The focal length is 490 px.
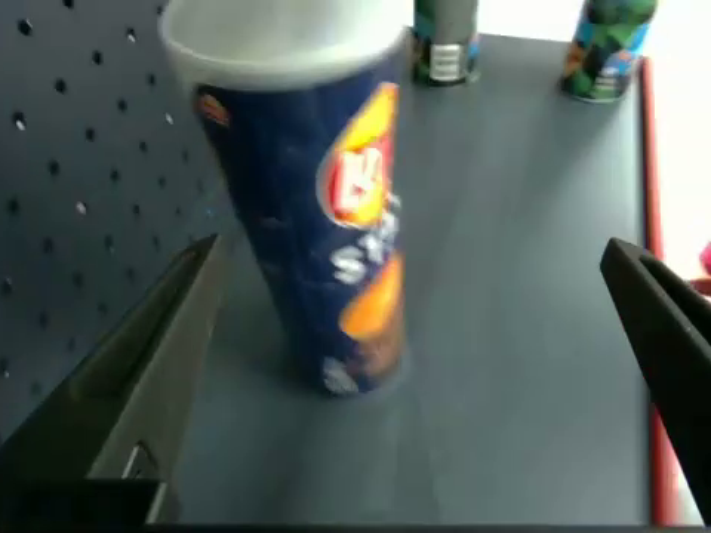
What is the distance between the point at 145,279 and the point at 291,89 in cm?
21.1

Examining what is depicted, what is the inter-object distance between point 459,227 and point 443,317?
0.081m

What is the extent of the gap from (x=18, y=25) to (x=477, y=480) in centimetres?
28.6

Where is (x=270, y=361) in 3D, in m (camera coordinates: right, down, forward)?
(-0.051, 0.059, 0.296)

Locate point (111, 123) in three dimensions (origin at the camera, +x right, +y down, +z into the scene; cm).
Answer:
(-12.3, -7.2, 25.3)

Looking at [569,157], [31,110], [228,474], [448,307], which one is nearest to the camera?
[31,110]

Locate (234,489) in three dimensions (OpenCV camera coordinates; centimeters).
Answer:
(-6.2, 11.5, 25.0)

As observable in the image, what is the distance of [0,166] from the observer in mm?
207

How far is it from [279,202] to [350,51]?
0.172 feet

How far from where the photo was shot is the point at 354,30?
0.390ft

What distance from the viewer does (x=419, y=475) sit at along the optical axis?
0.242 m

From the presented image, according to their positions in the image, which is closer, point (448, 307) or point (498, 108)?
point (448, 307)

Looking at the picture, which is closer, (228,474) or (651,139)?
(228,474)

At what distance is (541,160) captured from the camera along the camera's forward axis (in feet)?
1.282

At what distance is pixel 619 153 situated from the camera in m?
0.385

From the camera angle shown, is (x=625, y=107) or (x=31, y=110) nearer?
(x=31, y=110)

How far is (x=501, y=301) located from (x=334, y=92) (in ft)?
0.708

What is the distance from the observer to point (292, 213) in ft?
0.512

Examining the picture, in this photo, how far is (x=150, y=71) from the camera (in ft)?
0.887

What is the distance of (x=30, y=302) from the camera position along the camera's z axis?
229 mm

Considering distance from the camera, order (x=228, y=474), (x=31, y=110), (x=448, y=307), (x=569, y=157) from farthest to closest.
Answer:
1. (x=569, y=157)
2. (x=448, y=307)
3. (x=228, y=474)
4. (x=31, y=110)

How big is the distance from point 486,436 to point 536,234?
154mm

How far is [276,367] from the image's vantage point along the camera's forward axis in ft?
0.958
